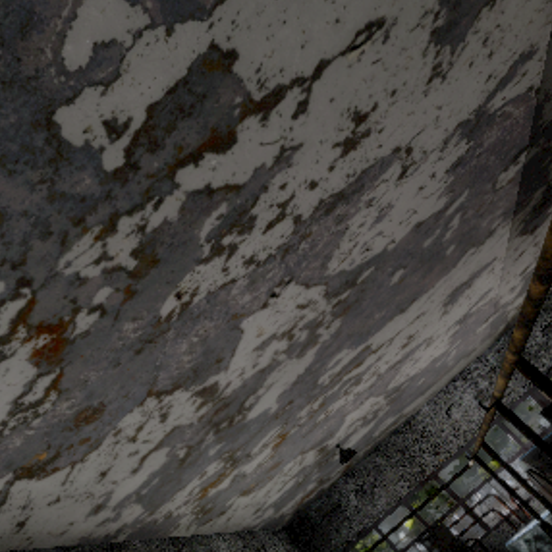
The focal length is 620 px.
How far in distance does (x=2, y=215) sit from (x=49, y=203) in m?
0.34

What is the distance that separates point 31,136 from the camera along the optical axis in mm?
3811

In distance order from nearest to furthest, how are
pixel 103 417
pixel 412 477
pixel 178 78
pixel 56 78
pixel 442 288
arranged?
pixel 56 78
pixel 178 78
pixel 103 417
pixel 442 288
pixel 412 477

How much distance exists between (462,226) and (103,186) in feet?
24.7

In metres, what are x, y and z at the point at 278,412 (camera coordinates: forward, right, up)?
(11.06, 0.03, -2.49)

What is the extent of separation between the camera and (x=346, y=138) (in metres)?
6.45

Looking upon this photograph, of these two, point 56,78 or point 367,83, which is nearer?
point 56,78

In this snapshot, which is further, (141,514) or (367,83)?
(141,514)

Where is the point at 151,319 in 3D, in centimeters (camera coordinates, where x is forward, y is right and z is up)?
(608, -126, -45)

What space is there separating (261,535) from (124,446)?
1168 centimetres

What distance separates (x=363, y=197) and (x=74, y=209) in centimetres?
399

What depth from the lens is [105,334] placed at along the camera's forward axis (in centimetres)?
568

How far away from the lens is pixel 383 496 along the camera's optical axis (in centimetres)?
2070

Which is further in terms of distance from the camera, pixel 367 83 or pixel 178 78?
pixel 367 83

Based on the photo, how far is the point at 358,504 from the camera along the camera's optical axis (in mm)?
20798

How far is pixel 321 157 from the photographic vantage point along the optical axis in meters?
6.36

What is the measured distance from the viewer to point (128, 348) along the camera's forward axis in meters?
6.13

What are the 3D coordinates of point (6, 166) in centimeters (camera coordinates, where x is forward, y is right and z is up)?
(380, -168, 66)

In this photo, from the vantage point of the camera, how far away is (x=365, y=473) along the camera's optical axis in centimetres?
2111

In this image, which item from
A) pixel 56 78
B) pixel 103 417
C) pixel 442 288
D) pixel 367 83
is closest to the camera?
pixel 56 78

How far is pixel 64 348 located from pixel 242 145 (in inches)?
91.4

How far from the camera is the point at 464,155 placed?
346 inches

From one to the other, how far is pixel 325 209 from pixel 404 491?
1611 cm
